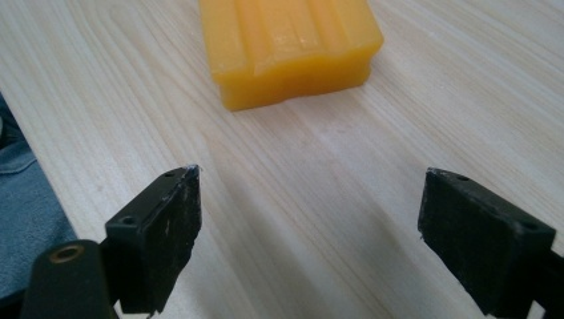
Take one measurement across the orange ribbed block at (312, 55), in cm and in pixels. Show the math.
Actual size: about 6.7 cm
Edge pixels: (208, 55), (373, 55)
Size in the image = 373 - 208 = 165 px
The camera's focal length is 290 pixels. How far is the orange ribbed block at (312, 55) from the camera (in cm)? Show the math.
Depth = focal length * actual size / size in the image = 290 * 6.7 / 165 = 11.8 cm
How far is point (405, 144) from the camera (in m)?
0.131
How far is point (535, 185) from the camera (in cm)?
12.2
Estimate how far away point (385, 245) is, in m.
0.116
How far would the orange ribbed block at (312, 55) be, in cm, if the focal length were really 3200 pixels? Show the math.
Depth = focal length * actual size / size in the image = 3200 * 6.7 / 165 = 129.9 cm
